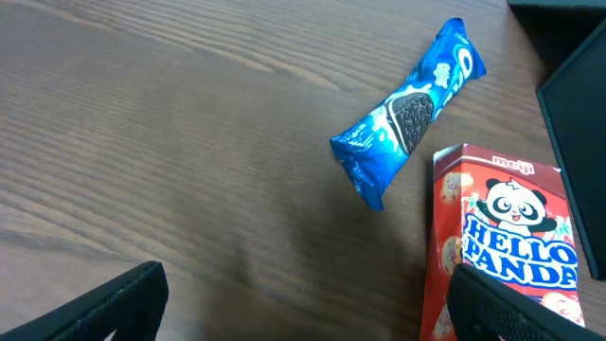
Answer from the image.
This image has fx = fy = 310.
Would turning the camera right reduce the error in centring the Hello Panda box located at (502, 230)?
yes
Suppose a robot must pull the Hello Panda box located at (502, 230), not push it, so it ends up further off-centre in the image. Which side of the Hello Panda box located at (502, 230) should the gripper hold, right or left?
right
